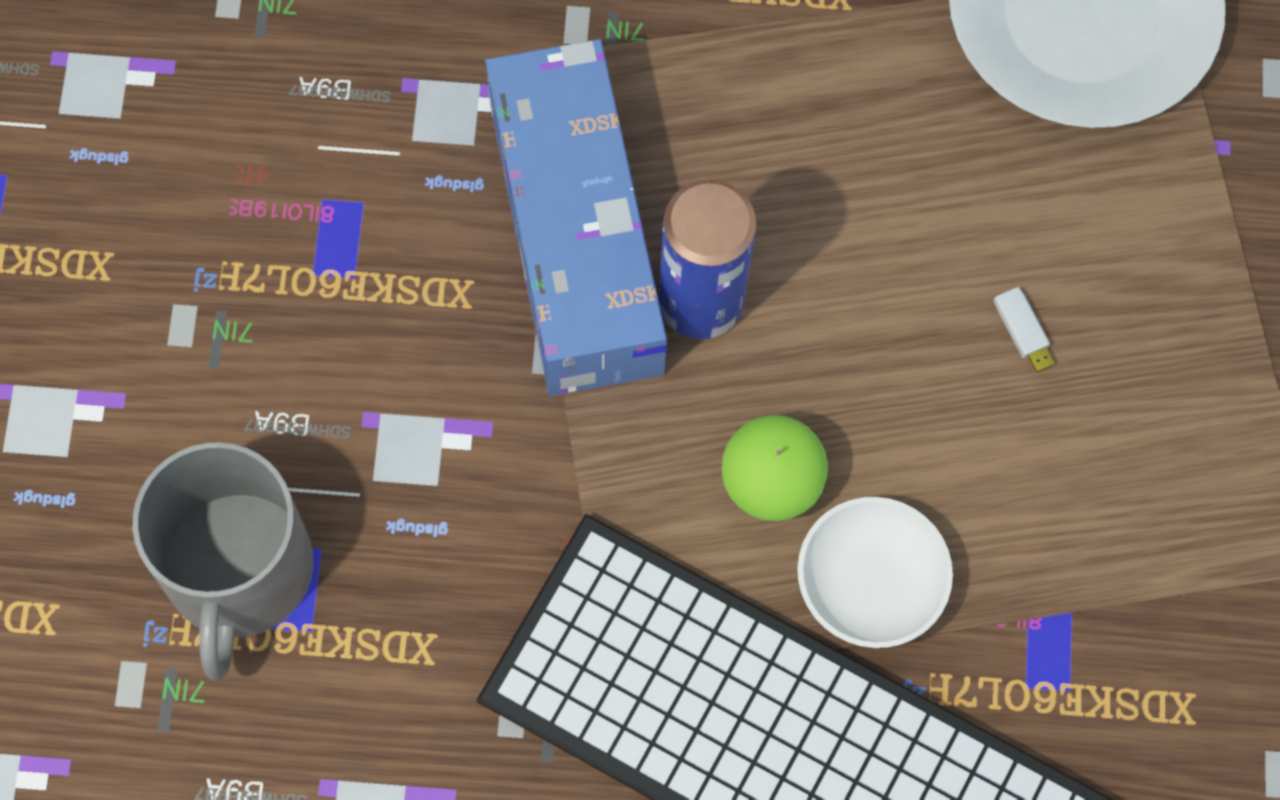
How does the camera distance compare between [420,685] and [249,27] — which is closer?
[420,685]

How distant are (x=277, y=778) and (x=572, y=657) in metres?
0.187

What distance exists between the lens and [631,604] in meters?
1.444

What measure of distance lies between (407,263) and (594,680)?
29.5cm

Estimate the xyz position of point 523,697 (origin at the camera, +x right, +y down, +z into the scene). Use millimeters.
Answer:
(-68, 174, 1426)

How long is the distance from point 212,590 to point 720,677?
30.8 centimetres

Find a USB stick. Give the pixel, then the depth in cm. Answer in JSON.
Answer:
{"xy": [1024, 328], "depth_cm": 151.1}

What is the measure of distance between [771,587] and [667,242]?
0.223 metres

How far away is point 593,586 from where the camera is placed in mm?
1451

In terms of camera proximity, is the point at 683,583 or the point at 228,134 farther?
the point at 228,134

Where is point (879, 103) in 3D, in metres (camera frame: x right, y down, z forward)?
(0.154, -0.191, 1.568)

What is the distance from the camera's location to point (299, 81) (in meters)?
1.568

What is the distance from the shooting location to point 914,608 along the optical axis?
1456 millimetres

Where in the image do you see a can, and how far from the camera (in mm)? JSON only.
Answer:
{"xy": [705, 258], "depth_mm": 1389}

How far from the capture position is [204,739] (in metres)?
1.435

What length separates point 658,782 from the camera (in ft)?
4.642

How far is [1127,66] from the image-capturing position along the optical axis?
5.164 feet

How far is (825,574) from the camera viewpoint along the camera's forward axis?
4.802 ft
